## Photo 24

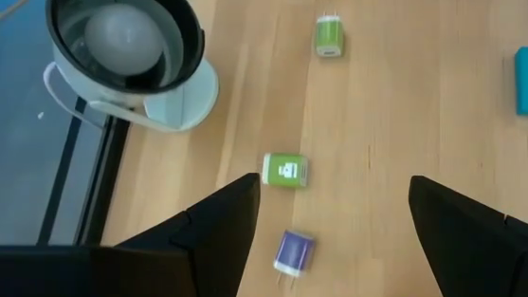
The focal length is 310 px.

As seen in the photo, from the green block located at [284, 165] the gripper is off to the right.
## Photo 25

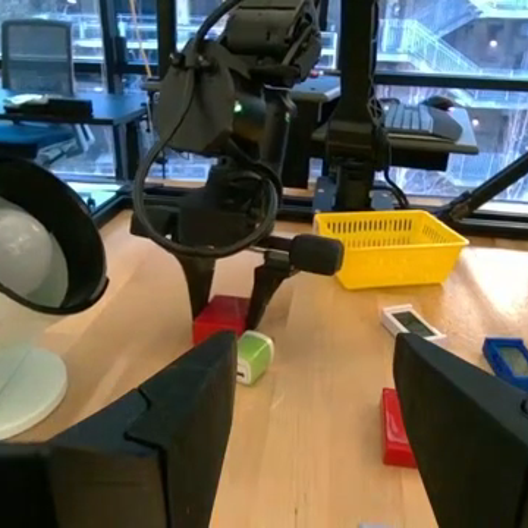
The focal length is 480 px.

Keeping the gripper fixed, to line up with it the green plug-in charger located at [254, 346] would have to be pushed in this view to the right.
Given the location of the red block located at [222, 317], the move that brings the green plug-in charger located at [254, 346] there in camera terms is 3 centimetres to the left, 2 centimetres up and 3 centimetres forward.
